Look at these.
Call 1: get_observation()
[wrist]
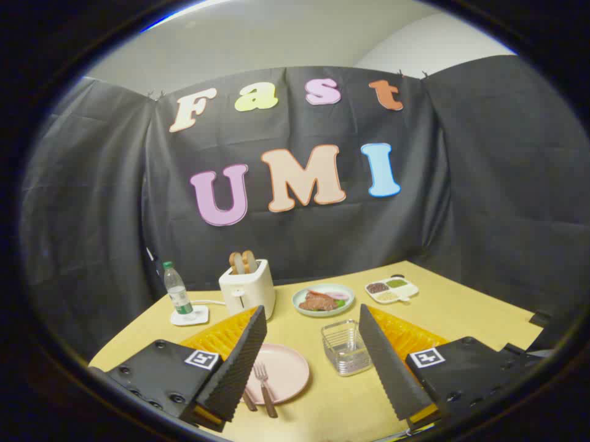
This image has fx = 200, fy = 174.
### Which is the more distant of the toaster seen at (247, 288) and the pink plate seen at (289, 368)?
the toaster

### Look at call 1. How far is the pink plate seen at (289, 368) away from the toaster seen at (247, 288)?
~0.270 metres

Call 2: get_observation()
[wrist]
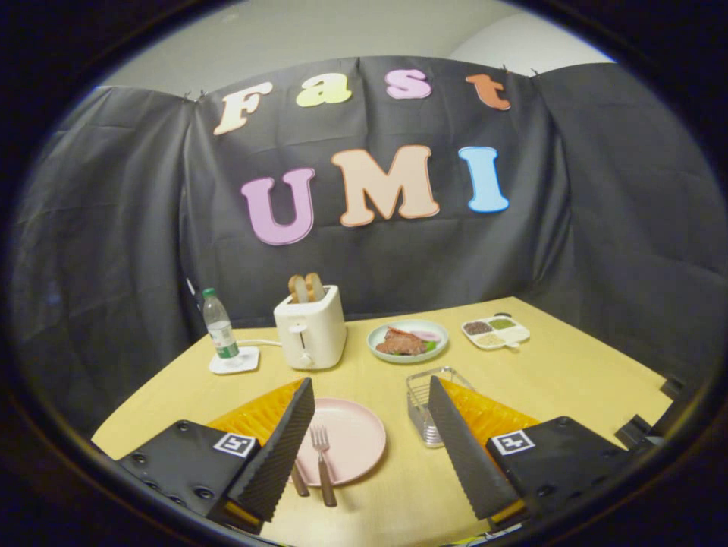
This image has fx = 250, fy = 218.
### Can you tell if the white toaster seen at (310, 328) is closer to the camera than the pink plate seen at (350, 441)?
no

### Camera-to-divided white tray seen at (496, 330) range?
~0.561 metres

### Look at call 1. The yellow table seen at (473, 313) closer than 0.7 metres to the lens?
yes

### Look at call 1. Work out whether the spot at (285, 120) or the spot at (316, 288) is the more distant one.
the spot at (285, 120)

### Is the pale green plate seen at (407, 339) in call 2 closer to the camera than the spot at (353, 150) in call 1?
yes

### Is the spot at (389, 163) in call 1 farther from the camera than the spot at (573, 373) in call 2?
yes

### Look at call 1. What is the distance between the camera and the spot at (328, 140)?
~0.887 metres

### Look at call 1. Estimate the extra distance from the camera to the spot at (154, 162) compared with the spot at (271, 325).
~0.389 metres

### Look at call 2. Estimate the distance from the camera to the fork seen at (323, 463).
~0.249 metres

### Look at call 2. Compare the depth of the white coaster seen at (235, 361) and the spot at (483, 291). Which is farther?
the spot at (483, 291)

